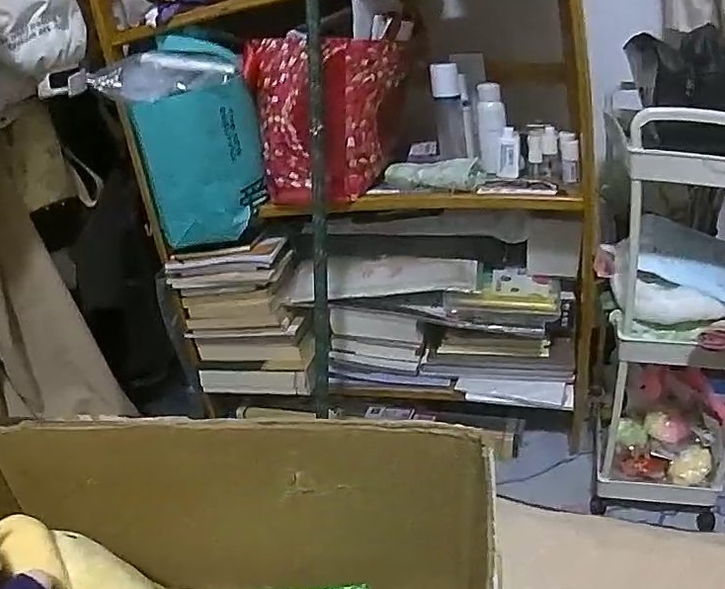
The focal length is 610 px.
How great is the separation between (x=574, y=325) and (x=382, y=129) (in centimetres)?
40.8

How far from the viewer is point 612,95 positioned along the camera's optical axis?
858 mm

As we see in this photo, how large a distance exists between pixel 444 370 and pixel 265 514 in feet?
2.498

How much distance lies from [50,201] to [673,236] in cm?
96.8

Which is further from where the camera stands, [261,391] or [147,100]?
[261,391]

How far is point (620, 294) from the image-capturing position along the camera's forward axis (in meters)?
0.735

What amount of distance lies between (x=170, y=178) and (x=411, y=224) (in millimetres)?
366

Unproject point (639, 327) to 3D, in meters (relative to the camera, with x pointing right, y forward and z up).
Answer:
(0.344, 0.704, -0.026)

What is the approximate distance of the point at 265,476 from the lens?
0.240 metres

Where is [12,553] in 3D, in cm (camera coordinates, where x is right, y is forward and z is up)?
(-14.7, 20.8, -10.4)

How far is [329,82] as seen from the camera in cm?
80.4

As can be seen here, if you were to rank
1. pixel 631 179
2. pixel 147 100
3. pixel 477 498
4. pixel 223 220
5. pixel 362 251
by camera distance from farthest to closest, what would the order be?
pixel 362 251, pixel 223 220, pixel 147 100, pixel 631 179, pixel 477 498

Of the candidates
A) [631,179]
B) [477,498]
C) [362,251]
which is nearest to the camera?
[477,498]

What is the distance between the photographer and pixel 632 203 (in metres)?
0.639

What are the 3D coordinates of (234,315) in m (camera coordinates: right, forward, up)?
(-0.208, 0.983, -0.033)

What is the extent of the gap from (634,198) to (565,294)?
0.959ft

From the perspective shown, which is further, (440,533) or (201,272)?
(201,272)

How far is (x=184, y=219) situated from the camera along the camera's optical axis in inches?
35.85

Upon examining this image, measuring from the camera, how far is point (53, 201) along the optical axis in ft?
3.104

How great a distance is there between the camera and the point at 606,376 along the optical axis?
3.069 feet

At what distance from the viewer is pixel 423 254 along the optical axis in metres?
0.967

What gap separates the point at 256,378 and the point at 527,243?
506 mm

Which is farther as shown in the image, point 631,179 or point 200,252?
point 200,252
